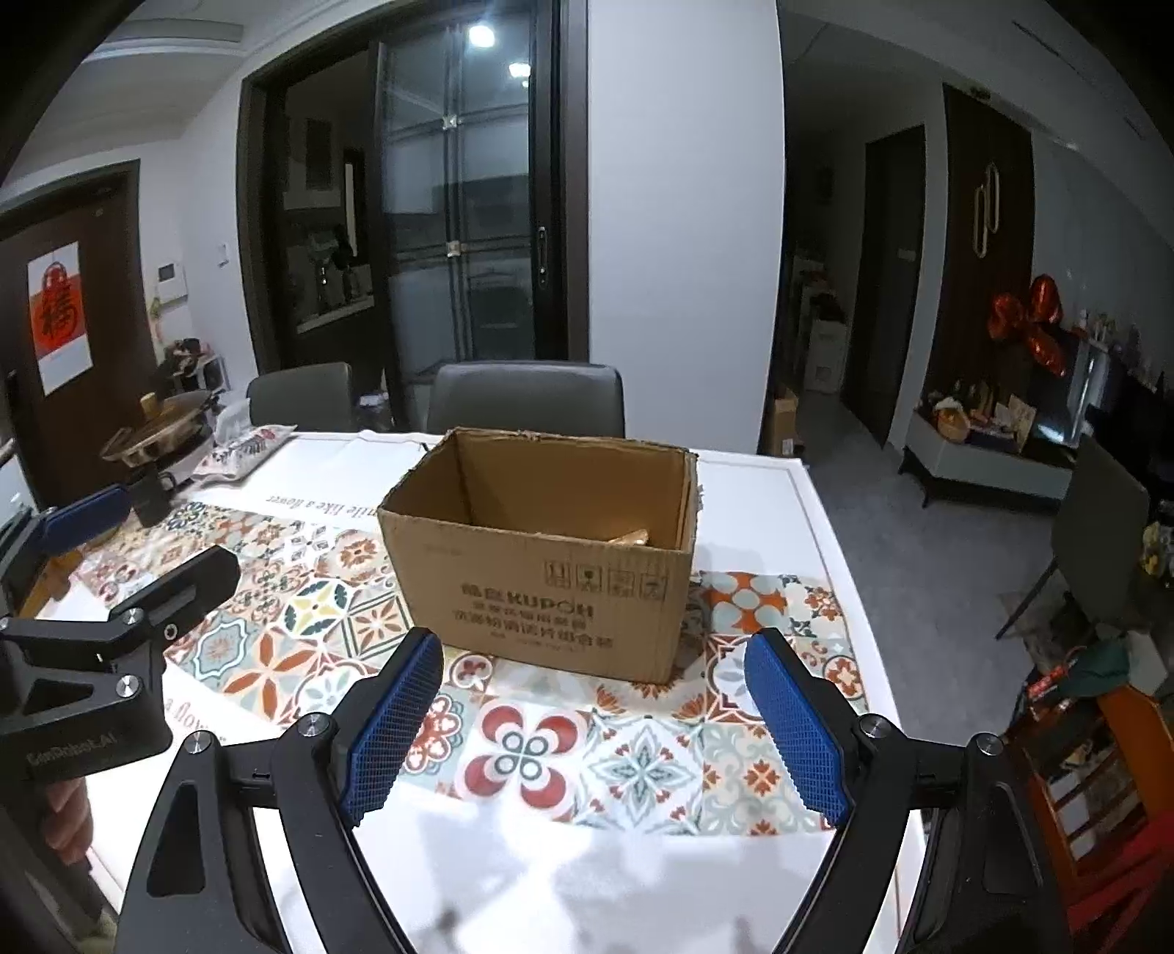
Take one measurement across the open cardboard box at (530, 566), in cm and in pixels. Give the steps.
Real size ~ 20.7 cm
Edge pixels: (515, 661), (551, 434)
Size in pixels = sqrt((551 - 515)**2 + (661 - 434)**2) = 230 px
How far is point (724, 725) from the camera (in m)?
0.325
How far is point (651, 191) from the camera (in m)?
1.112
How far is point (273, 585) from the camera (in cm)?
45.0
